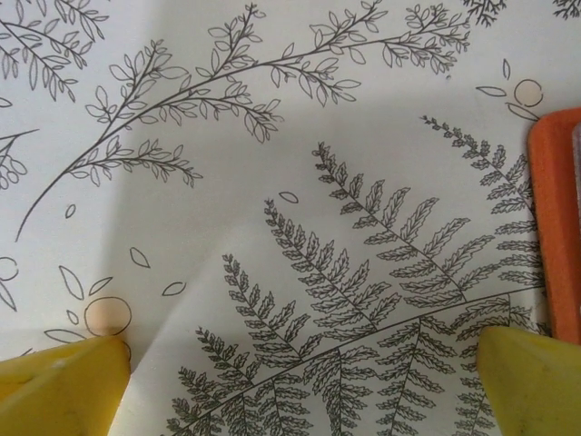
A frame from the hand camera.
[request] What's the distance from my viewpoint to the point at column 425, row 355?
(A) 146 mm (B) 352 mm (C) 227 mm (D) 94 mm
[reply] D
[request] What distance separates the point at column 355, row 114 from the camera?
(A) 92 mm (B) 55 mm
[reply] A
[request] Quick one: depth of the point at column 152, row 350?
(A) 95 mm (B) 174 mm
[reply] A
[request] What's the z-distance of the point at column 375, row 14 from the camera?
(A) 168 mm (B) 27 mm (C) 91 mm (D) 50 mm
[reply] C
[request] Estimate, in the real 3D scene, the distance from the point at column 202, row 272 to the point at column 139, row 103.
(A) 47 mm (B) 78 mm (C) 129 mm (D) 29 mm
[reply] A
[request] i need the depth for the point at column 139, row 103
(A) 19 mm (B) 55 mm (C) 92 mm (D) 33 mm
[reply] C
